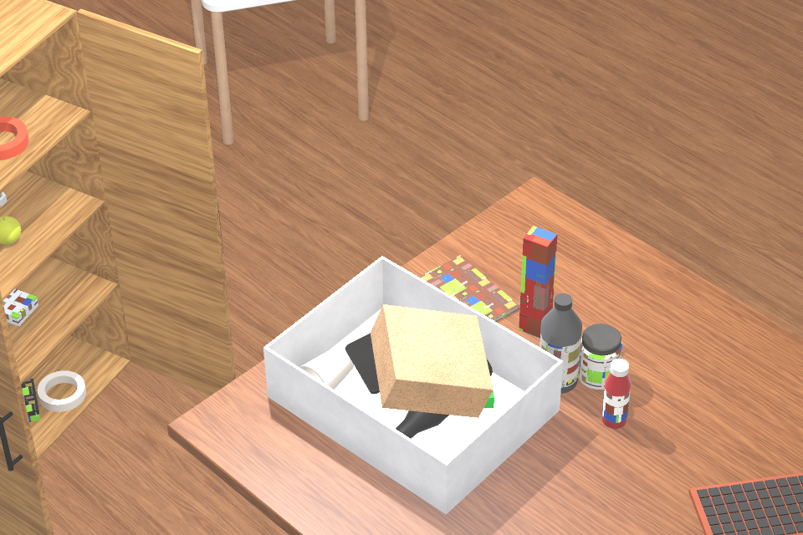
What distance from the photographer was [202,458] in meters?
3.021

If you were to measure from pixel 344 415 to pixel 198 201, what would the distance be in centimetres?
97.7

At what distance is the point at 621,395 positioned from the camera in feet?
9.801

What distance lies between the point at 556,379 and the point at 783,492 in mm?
409

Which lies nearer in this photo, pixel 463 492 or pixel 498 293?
pixel 463 492

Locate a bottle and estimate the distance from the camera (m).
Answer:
(616,394), 2.985 m

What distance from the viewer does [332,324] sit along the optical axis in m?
3.151

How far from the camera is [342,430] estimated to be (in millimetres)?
2990

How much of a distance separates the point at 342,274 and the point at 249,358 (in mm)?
362

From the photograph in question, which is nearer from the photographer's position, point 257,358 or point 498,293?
point 498,293

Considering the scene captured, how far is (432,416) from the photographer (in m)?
2.996

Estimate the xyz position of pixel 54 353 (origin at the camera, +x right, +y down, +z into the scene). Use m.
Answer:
(-0.828, 0.205, 4.316)

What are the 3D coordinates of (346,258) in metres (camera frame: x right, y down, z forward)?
(-0.138, -0.022, 4.563)

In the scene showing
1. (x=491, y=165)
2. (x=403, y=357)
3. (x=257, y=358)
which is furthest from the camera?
(x=491, y=165)

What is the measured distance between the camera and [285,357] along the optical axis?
3080 millimetres

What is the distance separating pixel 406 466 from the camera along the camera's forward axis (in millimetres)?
2910

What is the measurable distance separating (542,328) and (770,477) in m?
0.445

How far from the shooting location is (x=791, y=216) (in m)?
4.667
